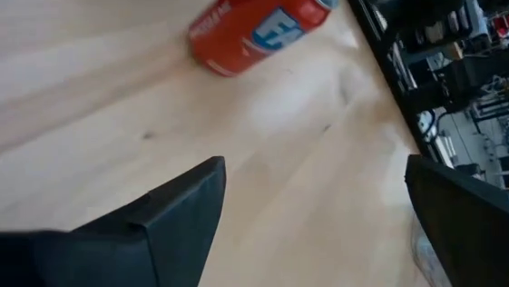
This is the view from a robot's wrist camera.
For the fingers to point straight at the can at pixel (263, 19), how much horizontal and vertical travel is needed? [cm] Just the number. Use signs: + is right and up.
[-2.8, 5.1]
Does the TCP fall short of the can at pixel (263, 19) after 7 centimeters along its heading? Write 1 for yes and 0 for no.
1
